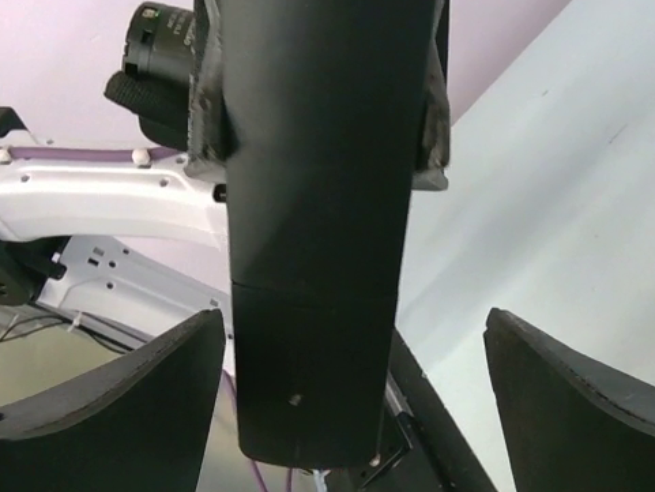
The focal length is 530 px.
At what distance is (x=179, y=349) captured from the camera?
11.4 cm

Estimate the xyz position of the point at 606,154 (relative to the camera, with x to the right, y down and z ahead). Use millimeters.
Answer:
(285, -93, 527)

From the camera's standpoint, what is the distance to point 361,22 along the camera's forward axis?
0.092 metres

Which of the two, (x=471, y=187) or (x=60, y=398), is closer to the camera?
(x=60, y=398)

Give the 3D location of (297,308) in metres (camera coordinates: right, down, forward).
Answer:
(-0.006, 0.014, 0.118)

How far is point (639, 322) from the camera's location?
41.3 centimetres

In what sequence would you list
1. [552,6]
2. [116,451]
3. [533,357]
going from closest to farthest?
[116,451] < [533,357] < [552,6]

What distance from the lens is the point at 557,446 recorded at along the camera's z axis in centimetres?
9.2

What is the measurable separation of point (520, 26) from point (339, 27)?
77.2 cm

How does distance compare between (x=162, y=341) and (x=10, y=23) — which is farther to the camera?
(x=10, y=23)

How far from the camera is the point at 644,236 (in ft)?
1.472

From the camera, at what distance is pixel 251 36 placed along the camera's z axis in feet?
0.308

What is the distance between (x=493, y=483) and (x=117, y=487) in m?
0.421

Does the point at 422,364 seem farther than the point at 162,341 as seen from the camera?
Yes

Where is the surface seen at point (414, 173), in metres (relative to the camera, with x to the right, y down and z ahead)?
(0.018, -0.014, 0.107)

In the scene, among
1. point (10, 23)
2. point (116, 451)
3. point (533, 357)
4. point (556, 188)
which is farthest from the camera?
point (10, 23)

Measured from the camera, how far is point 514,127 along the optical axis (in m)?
0.656

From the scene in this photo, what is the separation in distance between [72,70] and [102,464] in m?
0.683

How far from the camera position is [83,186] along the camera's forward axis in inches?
12.98

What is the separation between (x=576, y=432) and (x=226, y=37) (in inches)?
3.53

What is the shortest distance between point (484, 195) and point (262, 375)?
54.9 centimetres

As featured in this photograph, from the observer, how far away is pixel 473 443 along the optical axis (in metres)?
0.465

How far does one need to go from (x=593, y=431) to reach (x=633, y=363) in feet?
1.255
